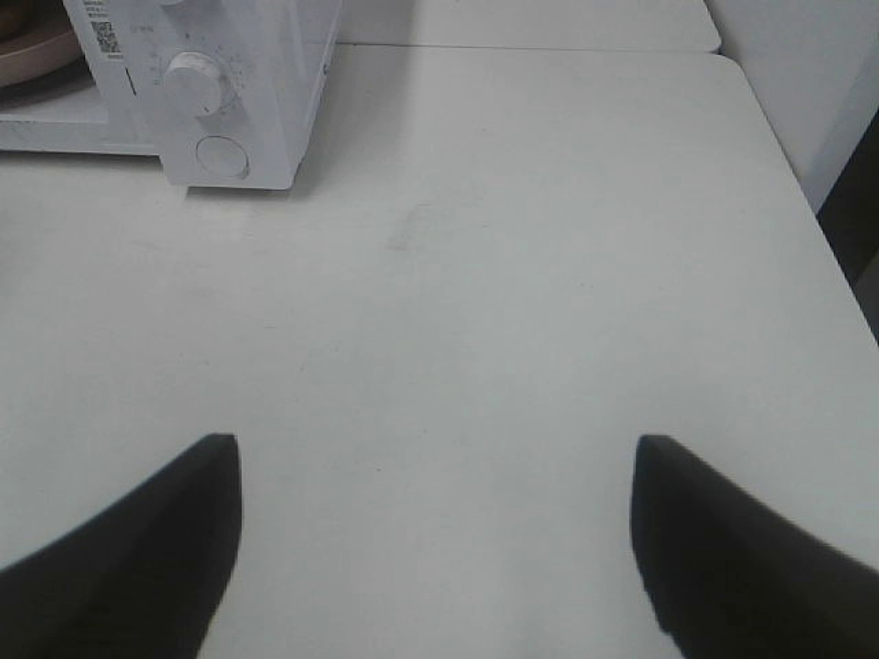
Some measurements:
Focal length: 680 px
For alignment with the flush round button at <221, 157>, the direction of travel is left.
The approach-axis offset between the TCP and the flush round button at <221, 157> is 404 mm.
